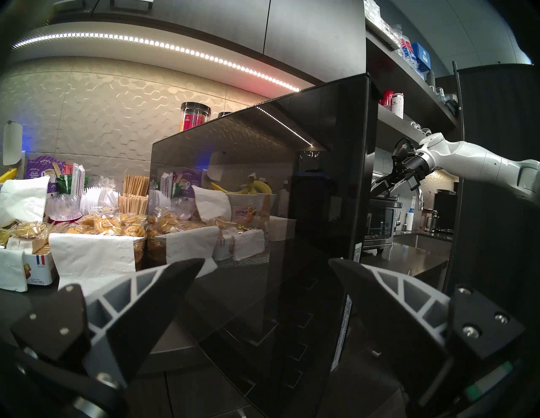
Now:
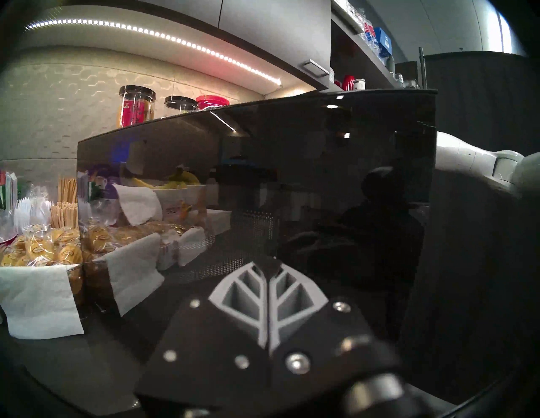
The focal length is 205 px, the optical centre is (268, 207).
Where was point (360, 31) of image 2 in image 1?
[397, 48]
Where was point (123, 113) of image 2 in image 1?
[184, 125]
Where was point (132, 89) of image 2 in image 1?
[192, 105]
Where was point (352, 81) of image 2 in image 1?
[390, 96]
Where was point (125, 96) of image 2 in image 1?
[186, 111]
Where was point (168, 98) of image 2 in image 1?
[221, 113]
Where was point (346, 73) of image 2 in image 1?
[385, 88]
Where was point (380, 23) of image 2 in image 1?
[419, 37]
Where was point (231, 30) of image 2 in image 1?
[274, 55]
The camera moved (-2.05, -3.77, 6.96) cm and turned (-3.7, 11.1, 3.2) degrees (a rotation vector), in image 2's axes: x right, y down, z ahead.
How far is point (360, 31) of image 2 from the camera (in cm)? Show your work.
In image 1: (397, 48)
Lens distortion: too large to triangulate
Depth by eye ≈ 86.2 cm
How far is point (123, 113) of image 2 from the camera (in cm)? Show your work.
In image 1: (184, 125)
Lens distortion: too large to triangulate
Depth by eye ≈ 46.2 cm
